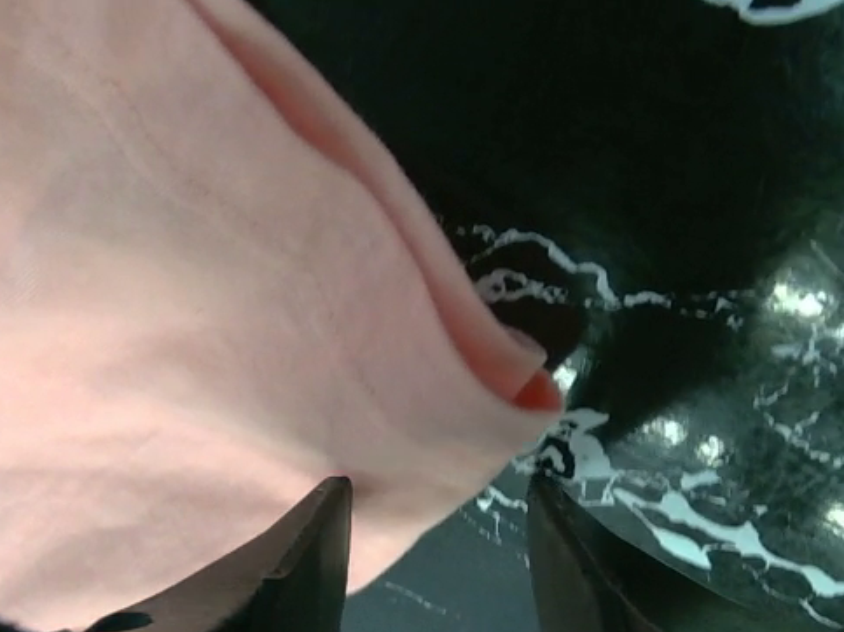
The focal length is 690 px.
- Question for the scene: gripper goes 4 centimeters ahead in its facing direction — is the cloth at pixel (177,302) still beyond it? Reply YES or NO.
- NO
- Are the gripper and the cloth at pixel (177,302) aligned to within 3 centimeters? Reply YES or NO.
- NO
